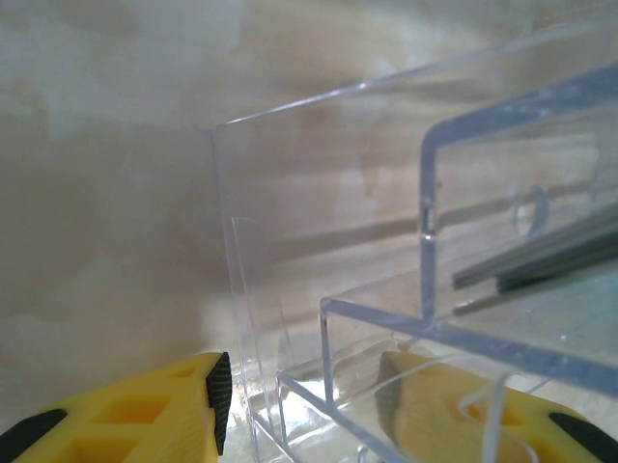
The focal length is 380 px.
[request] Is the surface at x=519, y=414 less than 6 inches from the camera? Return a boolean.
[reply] true
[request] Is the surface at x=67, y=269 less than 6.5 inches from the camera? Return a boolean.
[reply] true
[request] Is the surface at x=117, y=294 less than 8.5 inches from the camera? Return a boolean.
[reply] true
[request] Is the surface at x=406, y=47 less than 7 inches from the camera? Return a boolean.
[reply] true
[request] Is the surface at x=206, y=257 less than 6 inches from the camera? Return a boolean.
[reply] true
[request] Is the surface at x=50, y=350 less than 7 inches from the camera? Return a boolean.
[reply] true
